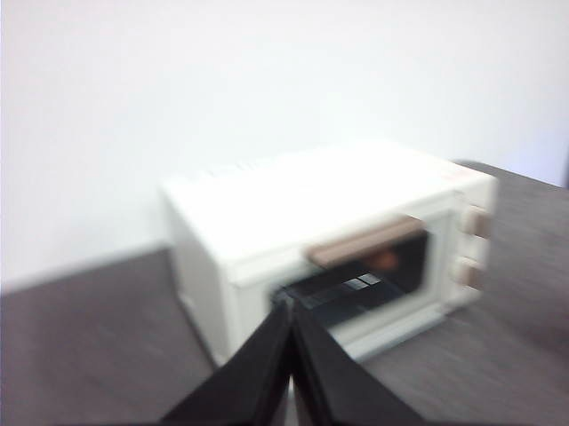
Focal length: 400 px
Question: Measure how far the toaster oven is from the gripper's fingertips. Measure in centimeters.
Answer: That's about 28.3 centimetres.

